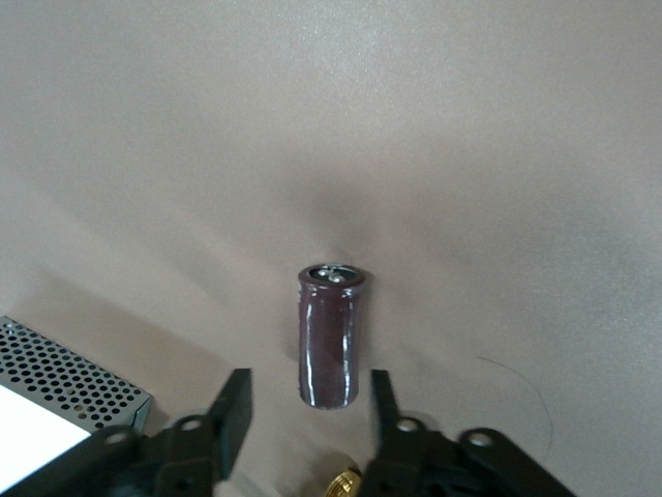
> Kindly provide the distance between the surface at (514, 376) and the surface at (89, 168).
235 mm
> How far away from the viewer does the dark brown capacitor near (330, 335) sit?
170 mm
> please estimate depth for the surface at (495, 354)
188 mm
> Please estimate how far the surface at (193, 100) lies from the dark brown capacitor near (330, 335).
123 mm
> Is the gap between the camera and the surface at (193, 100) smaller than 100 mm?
No
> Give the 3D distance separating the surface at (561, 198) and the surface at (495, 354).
76 mm
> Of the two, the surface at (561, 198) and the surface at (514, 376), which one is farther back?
The surface at (514, 376)
